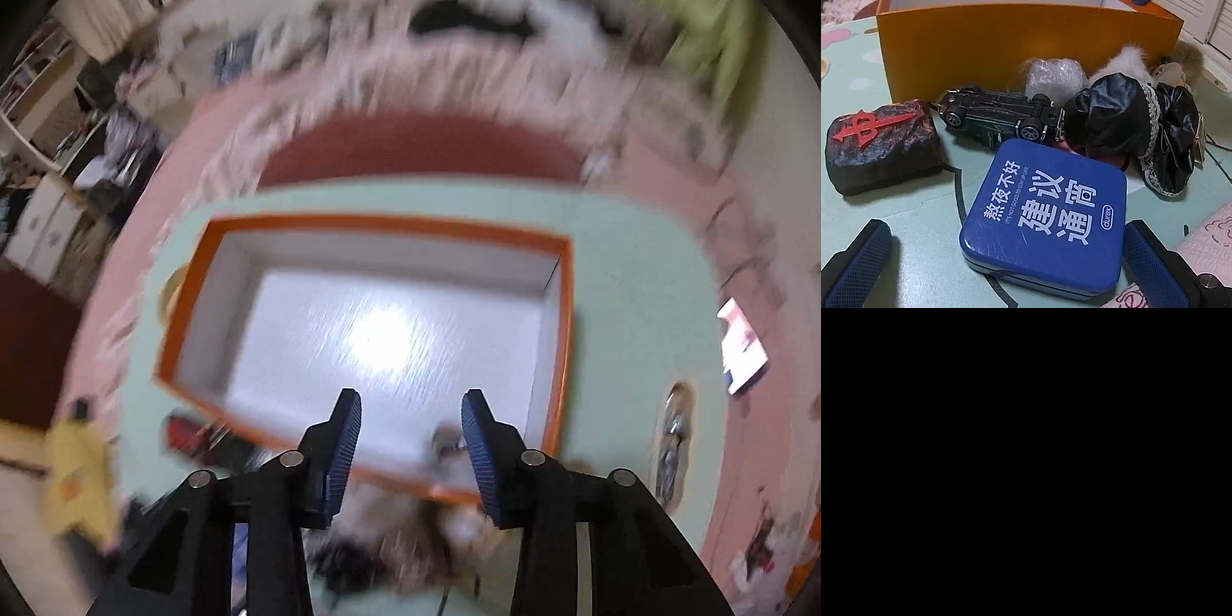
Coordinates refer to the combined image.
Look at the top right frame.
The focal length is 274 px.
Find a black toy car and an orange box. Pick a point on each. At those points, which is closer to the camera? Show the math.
Black toy car: pixel (999, 113), depth ~ 14.3 cm
Orange box: pixel (1031, 42), depth ~ 16.3 cm
Depths: 14.3 < 16.3
Answer: black toy car
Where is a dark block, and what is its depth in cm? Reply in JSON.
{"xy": [884, 146], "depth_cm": 12.0}
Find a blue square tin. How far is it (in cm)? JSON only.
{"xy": [1046, 217], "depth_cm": 10.7}
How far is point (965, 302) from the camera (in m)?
0.10
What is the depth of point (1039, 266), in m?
0.09
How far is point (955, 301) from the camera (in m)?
0.10
